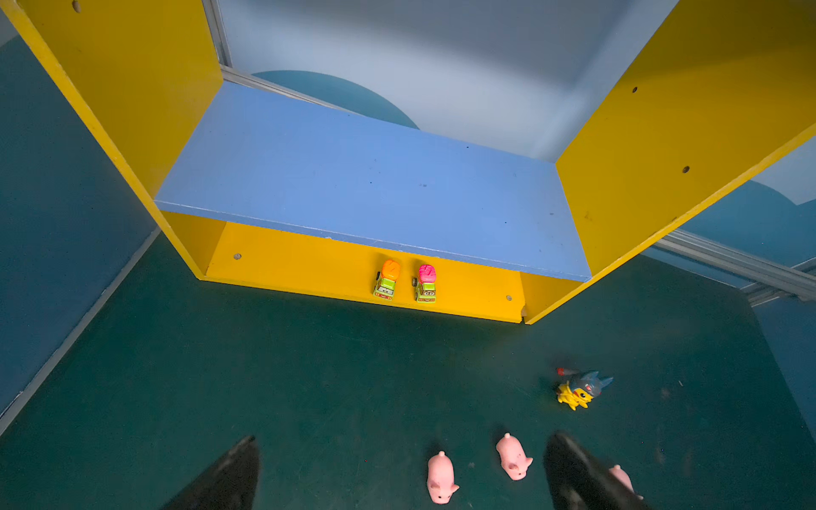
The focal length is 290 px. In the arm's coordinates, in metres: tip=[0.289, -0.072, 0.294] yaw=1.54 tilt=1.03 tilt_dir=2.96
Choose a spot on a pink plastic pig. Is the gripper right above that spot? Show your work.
Pink plastic pig: at (517, 461)
Spot straight below the gripper: (344, 455)
Gap right in the picture ≈ 0.207 m
Gap up in the picture ≈ -0.006 m
Picture right, in the arm's axes = (cos(yaw), sin(yaw)) = (cos(1.54), sin(1.54)) = (0.031, 1.000)
Picture up, in the arm's axes = (-sin(yaw), cos(yaw)) = (-1.000, 0.031)
Move = gap right * picture right + gap up * picture up = 0.207 * (0.031, 1.000) + (-0.006) * (-1.000, 0.031) = (0.012, 0.207) m
New position = tip + move = (0.289, -0.072) + (0.012, 0.207) = (0.301, 0.135) m
Length of the move = sqrt(0.012^2 + 0.207^2) = 0.207 m
Lined up (within 0.02 m)? 0.207 >= 0.02, so no
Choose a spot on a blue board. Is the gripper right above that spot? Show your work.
Blue board: at (284, 163)
Spot straight below the gripper: (344, 455)
Gap right in the picture ≈ -0.104 m
Gap up in the picture ≈ 0.265 m
Picture right, in the arm's axes = (cos(yaw), sin(yaw)) = (cos(1.54), sin(1.54)) = (0.031, 1.000)
Picture up, in the arm's axes = (-sin(yaw), cos(yaw)) = (-1.000, 0.031)
Move = gap right * picture right + gap up * picture up = -0.104 * (0.031, 1.000) + 0.265 * (-1.000, 0.031) = (-0.268, -0.096) m
New position = tip + move = (0.289, -0.072) + (-0.268, -0.096) = (0.021, -0.168) m
Length of the move = sqrt((-0.268)^2 + (-0.096)^2) = 0.285 m
Lined up (within 0.02 m)? 0.285 >= 0.02, so no
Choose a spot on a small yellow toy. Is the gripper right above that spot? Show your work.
Small yellow toy: at (579, 390)
Spot straight below the gripper: (344, 455)
Gap right in the picture ≈ 0.305 m
Gap up in the picture ≈ 0.071 m
Picture right, in the arm's axes = (cos(yaw), sin(yaw)) = (cos(1.54), sin(1.54)) = (0.031, 1.000)
Picture up, in the arm's axes = (-sin(yaw), cos(yaw)) = (-1.000, 0.031)
Move = gap right * picture right + gap up * picture up = 0.305 * (0.031, 1.000) + 0.071 * (-1.000, 0.031) = (-0.062, 0.307) m
New position = tip + move = (0.289, -0.072) + (-0.062, 0.307) = (0.227, 0.235) m
Length of the move = sqrt((-0.062)^2 + 0.307^2) = 0.313 m
Lined up (within 0.02 m)? 0.313 >= 0.02, so no
